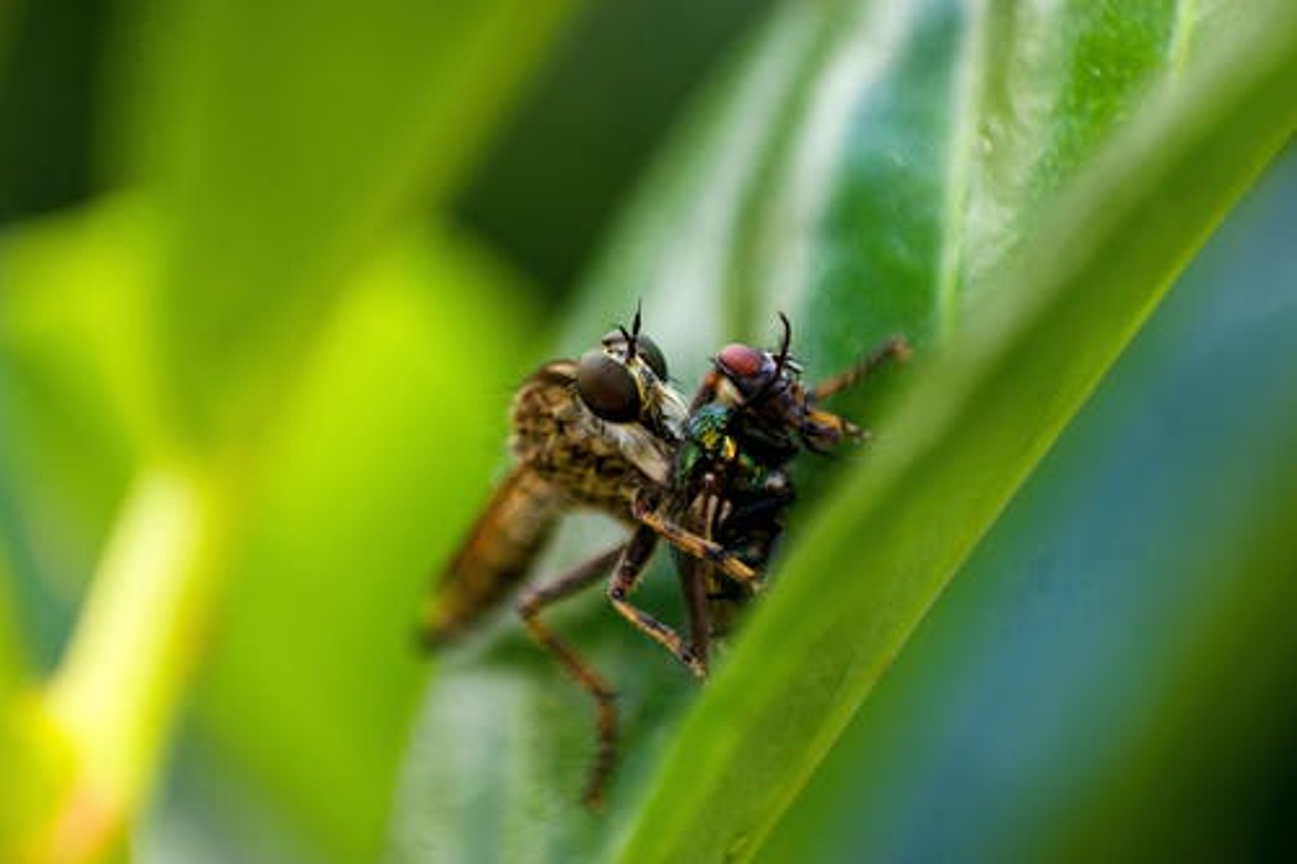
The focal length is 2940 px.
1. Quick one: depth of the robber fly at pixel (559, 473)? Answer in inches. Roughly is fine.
In camera coordinates, the robber fly at pixel (559, 473) has a depth of 3 in.
